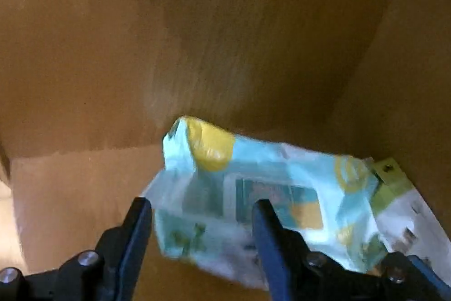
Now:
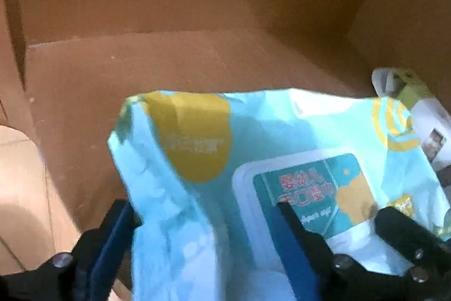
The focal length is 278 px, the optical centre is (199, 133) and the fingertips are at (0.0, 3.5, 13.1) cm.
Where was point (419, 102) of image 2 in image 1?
[395, 200]
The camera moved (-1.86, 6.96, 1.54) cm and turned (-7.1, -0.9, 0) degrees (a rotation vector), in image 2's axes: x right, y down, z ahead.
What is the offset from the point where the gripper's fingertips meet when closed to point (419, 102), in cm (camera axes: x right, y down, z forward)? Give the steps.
Same point in image 1: (395, 200)
Lens distortion: too large to triangulate
Estimated depth ≈ 20.4 cm
Right of the camera ≈ 21.2 cm
Down from the camera ≈ -3.0 cm
Offset = (right, down, depth) - fingertips = (21.2, -3.0, 20.4) - (0.0, 3.5, 13.1) = (21.2, -6.5, 7.3) cm
Between the fingers? no
